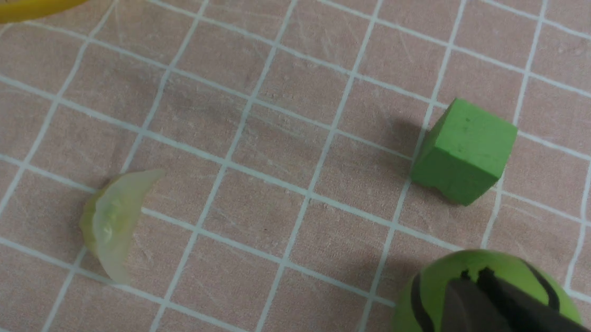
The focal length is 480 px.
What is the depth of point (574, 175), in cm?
27.3
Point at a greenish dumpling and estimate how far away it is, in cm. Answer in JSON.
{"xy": [113, 225], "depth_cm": 22.6}
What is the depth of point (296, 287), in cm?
24.7
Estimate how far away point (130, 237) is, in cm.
24.6
